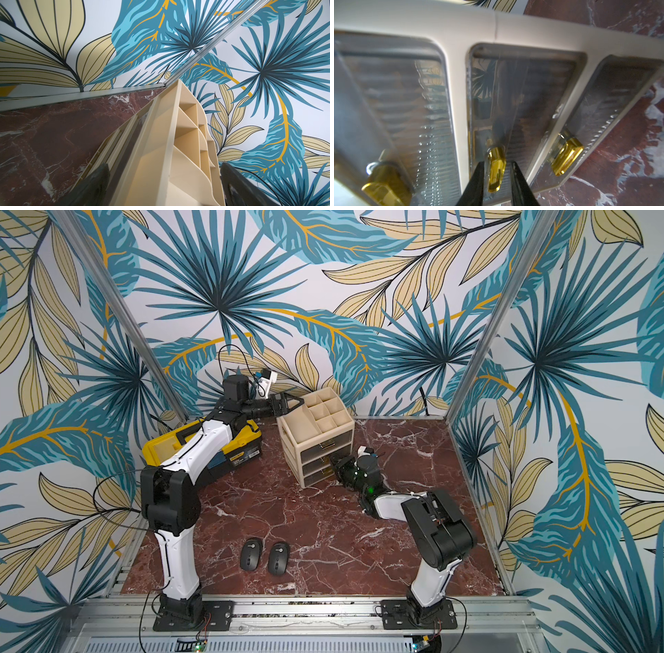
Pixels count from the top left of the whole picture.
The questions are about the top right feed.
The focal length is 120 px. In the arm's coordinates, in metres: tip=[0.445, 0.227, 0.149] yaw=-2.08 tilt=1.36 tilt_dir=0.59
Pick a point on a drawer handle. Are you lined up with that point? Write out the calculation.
Drawer handle: pixel (495, 171)
Where the gripper would land if lowered straight down: (496, 167)
Gap right in the picture ~ 0.008 m
Gap up in the picture ~ 0.001 m
Picture right, in the arm's axes = (cos(yaw), sin(yaw)) = (cos(-2.08), sin(-2.08)) = (-0.487, -0.873)
Picture up, in the arm's axes = (-sin(yaw), cos(yaw)) = (0.873, -0.487)
Move = gap right * picture right + gap up * picture up = 0.008 * (-0.487, -0.873) + 0.001 * (0.873, -0.487) = (-0.003, -0.007) m
Target = tip + move = (0.445, 0.227) + (-0.003, -0.007) = (0.442, 0.220) m
Distance to move = sqrt((-0.003)**2 + (-0.007)**2) = 0.008 m
Lined up (within 0.02 m)? 0.008 < 0.02, so yes
